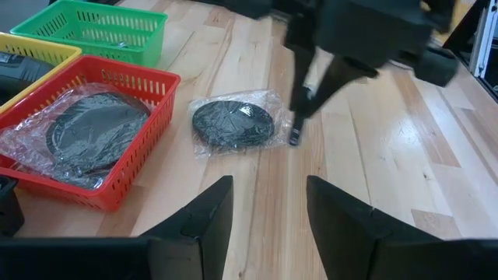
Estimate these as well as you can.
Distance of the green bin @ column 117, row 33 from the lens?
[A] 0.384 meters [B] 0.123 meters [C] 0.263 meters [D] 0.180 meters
A
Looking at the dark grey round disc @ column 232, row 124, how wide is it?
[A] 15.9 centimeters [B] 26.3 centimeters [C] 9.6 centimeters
C
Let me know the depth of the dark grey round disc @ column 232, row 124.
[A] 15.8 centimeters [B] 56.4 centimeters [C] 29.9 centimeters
C
